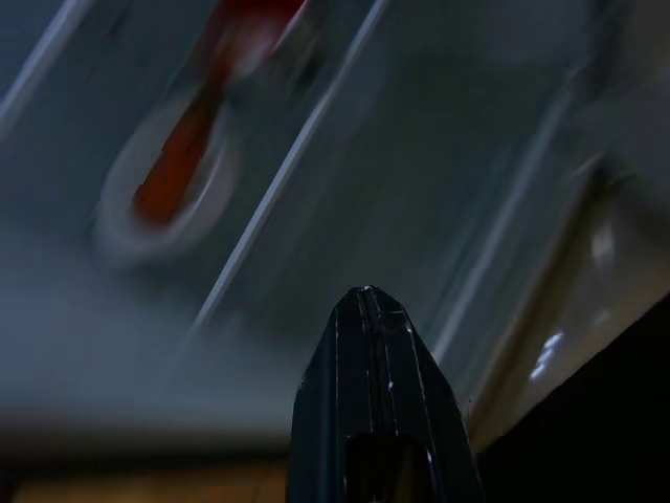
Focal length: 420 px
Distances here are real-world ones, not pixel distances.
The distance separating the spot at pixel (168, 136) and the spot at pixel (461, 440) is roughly 13 in.
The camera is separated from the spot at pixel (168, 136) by 13 in.
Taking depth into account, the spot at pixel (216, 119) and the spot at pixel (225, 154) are 1 in apart.
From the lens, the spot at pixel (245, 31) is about 12 in away.
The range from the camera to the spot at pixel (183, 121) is 13 in.
